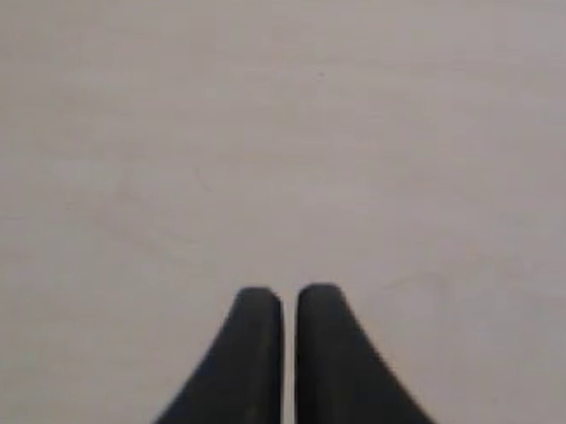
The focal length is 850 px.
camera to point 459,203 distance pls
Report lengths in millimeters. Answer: approximately 385 mm
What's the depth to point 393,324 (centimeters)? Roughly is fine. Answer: approximately 34 cm
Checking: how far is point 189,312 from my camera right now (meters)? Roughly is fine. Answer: approximately 0.34 m
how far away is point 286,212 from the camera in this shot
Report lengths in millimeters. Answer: approximately 382 mm
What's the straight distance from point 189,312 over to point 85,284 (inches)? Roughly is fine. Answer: approximately 2 in
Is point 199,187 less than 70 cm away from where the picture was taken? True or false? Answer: true
